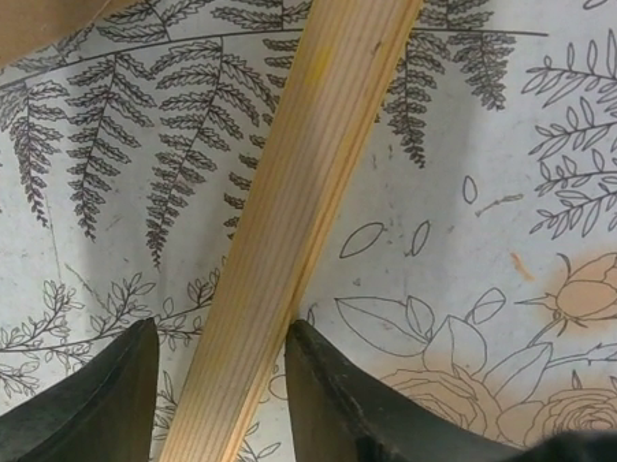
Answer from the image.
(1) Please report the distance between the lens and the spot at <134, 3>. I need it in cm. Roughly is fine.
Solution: I'd say 12cm.
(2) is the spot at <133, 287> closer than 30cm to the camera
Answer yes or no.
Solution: yes
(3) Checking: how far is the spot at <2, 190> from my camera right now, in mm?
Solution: Approximately 139mm.
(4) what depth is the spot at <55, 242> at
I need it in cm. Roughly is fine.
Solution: Approximately 14cm.
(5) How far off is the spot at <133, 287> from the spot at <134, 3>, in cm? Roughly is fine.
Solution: Somewhere around 7cm.
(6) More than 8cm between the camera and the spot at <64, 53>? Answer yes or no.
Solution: yes
